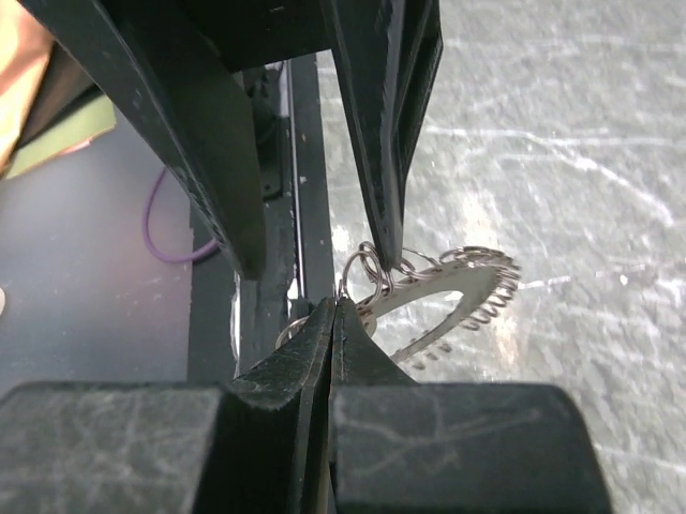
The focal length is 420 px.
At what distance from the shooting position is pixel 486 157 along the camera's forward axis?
43.8cm

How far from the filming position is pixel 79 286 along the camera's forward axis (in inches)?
19.13

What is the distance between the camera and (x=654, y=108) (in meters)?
0.42

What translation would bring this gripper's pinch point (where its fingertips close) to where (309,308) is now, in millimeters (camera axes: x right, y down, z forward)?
(-36, 35, 268)

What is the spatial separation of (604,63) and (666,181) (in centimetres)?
15.6

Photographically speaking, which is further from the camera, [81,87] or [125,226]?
[81,87]

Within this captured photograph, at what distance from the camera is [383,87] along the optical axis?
9.8cm

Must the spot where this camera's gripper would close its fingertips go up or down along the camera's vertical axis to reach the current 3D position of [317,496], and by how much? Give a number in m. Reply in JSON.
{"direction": "down", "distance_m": 0.026}

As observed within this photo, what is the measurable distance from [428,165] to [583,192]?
0.501ft

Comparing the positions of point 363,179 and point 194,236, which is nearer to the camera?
point 363,179

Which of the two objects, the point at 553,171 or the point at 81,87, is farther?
the point at 81,87

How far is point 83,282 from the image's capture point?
0.49 meters

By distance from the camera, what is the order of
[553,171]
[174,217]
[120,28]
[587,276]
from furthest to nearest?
1. [174,217]
2. [553,171]
3. [587,276]
4. [120,28]

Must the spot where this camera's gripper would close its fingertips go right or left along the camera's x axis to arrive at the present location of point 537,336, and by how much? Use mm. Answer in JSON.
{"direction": "right", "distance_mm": 165}

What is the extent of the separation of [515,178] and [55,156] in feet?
1.99

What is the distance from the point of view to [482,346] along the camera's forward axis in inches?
14.35

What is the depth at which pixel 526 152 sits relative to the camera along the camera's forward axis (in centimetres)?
43.0

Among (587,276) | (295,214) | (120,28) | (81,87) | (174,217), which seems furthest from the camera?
(81,87)

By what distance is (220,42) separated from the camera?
0.455 ft

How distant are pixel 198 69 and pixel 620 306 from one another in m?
0.37

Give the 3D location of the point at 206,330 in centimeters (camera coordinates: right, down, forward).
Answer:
(-14.6, 7.7, 42.6)

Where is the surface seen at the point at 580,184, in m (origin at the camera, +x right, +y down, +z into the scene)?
(0.221, -0.068, 0.403)

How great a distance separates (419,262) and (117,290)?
0.34 metres

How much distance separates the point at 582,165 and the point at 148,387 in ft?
1.51

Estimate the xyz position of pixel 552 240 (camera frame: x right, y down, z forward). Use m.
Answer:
(0.186, -0.013, 0.388)

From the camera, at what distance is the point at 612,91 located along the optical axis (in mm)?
436

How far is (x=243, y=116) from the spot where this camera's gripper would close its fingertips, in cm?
7.4
